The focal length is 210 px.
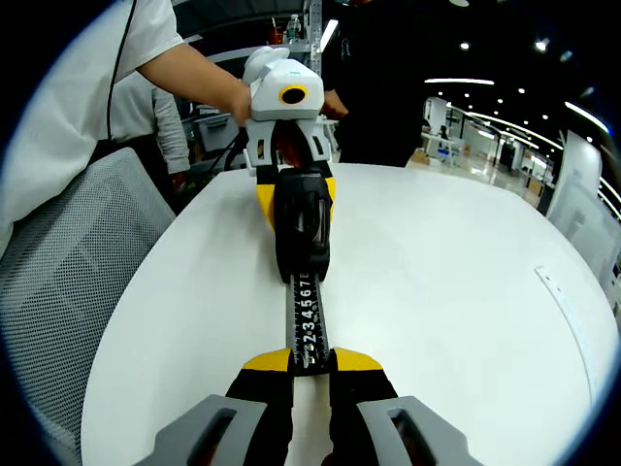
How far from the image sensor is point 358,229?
0.892 ft

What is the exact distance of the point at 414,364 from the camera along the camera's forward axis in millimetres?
122

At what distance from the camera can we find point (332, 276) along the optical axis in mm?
202

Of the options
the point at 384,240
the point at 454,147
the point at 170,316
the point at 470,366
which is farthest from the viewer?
the point at 454,147

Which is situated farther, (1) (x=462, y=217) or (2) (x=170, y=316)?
(1) (x=462, y=217)

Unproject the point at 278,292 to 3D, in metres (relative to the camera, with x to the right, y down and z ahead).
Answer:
(-0.032, 0.043, 0.184)

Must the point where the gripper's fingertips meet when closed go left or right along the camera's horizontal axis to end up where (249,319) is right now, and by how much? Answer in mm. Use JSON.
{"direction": "left", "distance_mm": 57}

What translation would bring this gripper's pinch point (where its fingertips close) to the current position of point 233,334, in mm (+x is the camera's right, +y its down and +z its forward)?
(-68, 9, 19)

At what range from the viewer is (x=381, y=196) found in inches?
14.49

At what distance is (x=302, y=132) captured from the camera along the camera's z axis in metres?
0.220

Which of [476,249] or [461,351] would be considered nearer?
[461,351]

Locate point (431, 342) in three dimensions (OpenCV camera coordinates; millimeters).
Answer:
(97, 79, 136)

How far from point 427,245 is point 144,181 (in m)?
0.451

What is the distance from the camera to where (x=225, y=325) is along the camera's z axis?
151 mm

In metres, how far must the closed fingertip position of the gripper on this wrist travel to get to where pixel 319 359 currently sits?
0.019

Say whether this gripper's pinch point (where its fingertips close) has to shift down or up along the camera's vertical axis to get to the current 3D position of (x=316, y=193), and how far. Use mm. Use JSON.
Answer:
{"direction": "up", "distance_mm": 106}

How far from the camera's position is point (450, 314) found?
0.511ft

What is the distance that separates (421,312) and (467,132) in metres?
5.904

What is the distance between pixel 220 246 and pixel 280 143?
152 mm

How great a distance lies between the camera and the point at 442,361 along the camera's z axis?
0.119 metres

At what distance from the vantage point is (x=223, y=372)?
0.385 feet

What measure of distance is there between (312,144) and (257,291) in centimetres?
17.7

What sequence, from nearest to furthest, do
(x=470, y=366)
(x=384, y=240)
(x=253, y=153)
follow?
(x=470, y=366) → (x=253, y=153) → (x=384, y=240)

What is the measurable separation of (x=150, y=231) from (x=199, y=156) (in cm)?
107.1

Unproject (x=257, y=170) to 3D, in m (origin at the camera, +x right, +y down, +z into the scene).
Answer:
(-0.062, -0.083, 0.211)

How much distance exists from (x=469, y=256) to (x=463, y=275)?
4.8cm

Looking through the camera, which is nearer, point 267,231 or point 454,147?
point 267,231
